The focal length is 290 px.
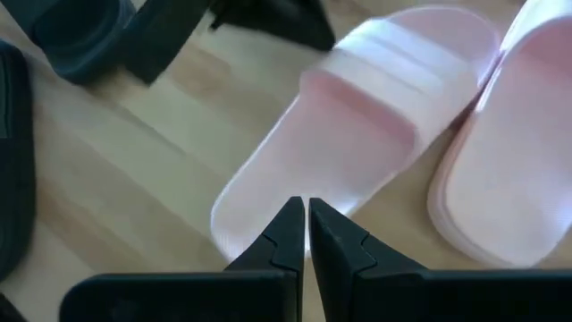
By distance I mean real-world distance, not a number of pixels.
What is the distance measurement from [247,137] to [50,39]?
7.81 inches

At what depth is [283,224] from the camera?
3.15 inches

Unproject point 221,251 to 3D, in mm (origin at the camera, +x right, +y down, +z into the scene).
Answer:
(-51, 71, 229)

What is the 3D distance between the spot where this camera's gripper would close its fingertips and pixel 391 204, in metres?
0.128

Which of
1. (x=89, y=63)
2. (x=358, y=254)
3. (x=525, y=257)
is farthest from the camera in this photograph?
(x=89, y=63)

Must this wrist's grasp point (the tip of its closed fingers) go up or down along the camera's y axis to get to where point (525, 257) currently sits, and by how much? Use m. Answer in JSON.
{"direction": "down", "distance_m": 0.044}

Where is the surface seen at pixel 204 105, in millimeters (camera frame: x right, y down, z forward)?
(-73, -50, 260)

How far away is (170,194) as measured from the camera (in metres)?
0.247

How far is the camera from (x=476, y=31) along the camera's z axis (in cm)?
20.8

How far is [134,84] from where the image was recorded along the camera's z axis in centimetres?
27.8

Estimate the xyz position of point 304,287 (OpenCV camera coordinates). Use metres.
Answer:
(0.014, 0.093, 0.214)

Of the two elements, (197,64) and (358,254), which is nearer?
(358,254)

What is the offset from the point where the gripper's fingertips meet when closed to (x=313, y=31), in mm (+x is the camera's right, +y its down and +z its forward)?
(7, -100, 73)

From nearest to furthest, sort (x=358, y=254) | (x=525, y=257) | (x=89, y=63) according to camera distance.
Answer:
(x=358, y=254), (x=525, y=257), (x=89, y=63)

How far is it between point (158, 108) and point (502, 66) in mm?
279

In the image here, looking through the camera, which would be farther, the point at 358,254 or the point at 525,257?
the point at 525,257

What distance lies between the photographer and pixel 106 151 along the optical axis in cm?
26.6

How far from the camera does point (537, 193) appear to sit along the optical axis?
0.196 meters

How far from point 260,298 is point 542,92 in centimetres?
26.1

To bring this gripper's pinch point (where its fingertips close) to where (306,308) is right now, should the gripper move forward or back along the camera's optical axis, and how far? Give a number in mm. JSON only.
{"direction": "forward", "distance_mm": 102}

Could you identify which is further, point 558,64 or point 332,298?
point 558,64

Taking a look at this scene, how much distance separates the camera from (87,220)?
254 mm

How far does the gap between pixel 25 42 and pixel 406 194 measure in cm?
41.1

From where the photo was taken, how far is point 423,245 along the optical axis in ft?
0.681

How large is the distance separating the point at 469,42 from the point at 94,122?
32.6cm

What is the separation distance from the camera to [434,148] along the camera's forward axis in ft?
0.724

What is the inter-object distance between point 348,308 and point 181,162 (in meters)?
0.215
